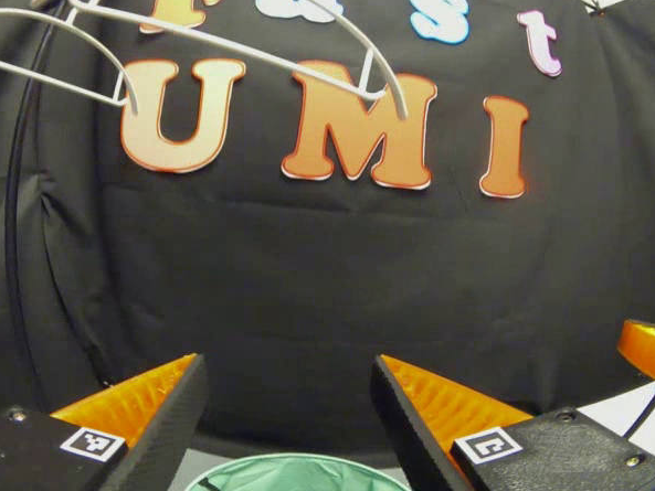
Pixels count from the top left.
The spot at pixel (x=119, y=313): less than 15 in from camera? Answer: No.
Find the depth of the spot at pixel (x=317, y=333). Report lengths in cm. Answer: 83.1 cm or so.
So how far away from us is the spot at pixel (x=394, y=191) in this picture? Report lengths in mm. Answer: I'd say 777 mm.
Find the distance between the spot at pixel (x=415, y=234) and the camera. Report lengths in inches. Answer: 31.5 in from the camera.
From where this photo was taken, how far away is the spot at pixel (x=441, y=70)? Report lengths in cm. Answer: Looks like 72.4 cm.
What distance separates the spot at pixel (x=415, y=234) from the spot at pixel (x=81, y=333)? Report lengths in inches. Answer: That's roughly 36.4 in.
